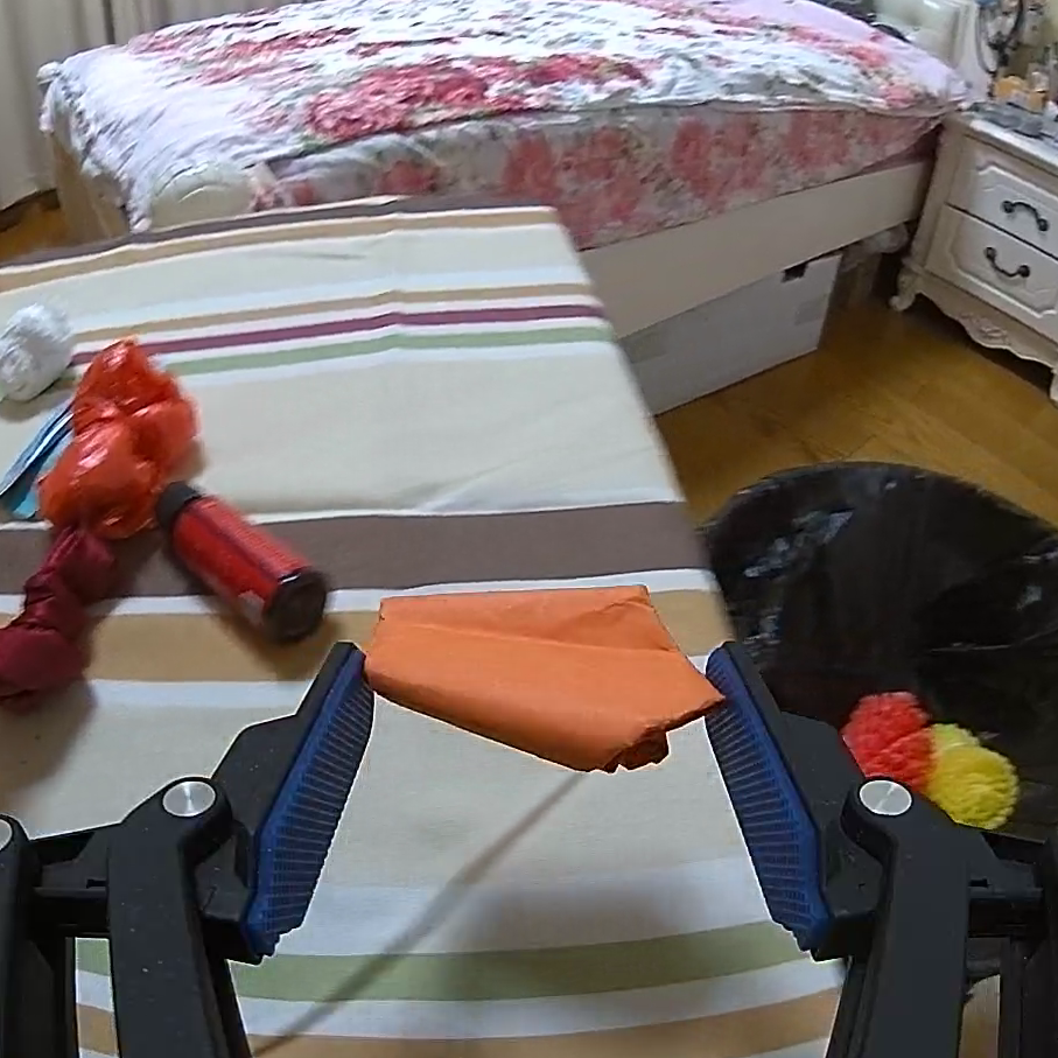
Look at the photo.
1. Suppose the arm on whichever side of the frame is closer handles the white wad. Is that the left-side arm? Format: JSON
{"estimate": "yes"}
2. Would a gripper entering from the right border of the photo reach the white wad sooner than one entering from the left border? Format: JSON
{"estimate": "no"}
